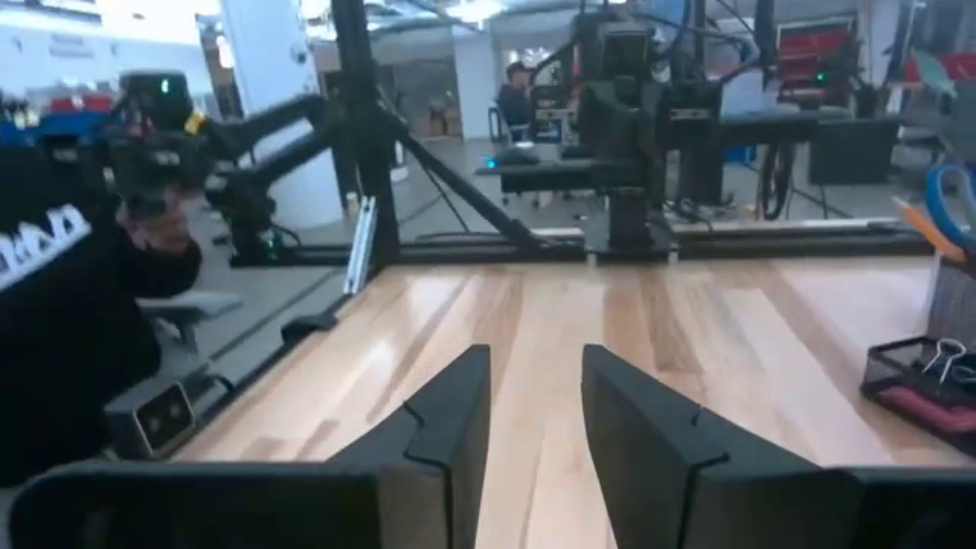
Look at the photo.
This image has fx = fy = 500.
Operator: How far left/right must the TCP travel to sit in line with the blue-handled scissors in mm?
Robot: From here, 308 millimeters right.
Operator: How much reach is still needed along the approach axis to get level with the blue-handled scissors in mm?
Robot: About 250 millimeters.
